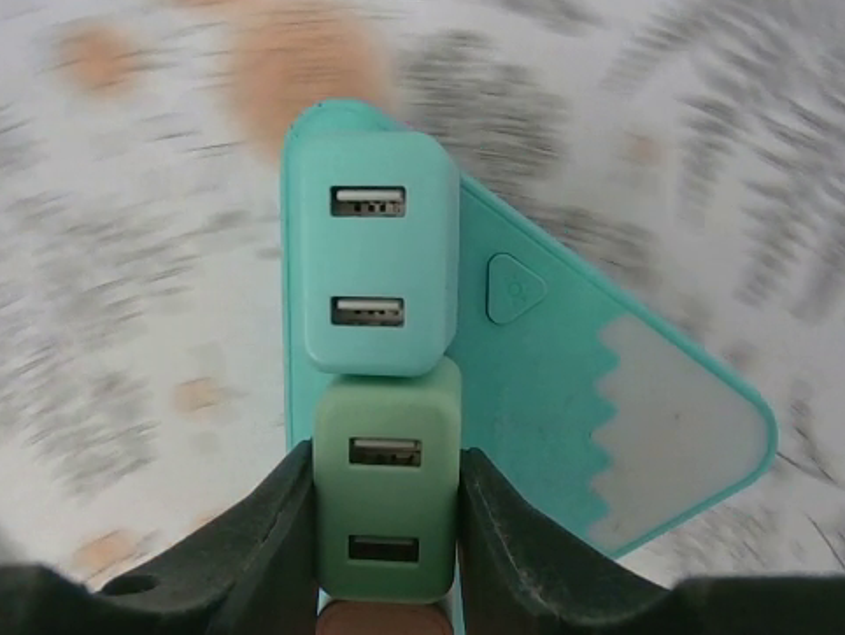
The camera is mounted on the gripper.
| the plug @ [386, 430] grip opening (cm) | 2.5 |
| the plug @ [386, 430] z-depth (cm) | 11.9 |
